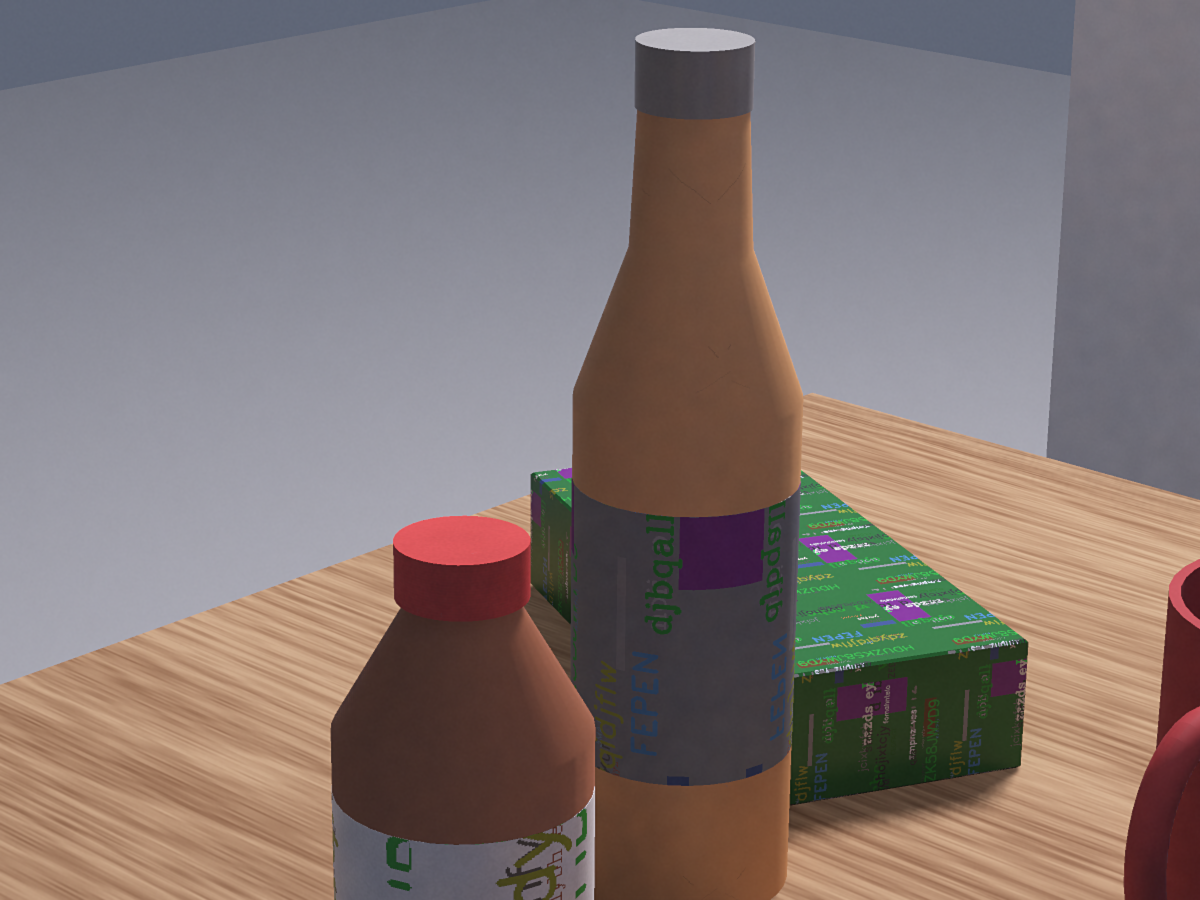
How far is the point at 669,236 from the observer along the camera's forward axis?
28.40 inches

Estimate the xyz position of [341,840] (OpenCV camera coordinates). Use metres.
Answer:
(-0.057, 0.086, 0.638)

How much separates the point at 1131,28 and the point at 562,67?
15.952ft

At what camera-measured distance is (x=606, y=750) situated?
760 mm

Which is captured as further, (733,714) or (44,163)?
(44,163)

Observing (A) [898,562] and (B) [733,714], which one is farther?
(A) [898,562]

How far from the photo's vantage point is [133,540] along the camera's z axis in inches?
136.34

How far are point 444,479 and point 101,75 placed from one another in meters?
2.574

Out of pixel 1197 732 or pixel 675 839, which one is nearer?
pixel 1197 732

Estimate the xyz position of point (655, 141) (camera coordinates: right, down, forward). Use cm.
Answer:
(1.4, -7.7, 71.7)

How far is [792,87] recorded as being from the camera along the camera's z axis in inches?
233.28

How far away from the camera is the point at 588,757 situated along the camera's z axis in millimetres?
636

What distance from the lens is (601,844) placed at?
2.526ft

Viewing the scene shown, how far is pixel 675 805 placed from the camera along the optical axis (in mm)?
756

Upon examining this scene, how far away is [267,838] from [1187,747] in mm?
270

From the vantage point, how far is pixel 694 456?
0.724 m

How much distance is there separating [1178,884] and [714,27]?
589.7 cm
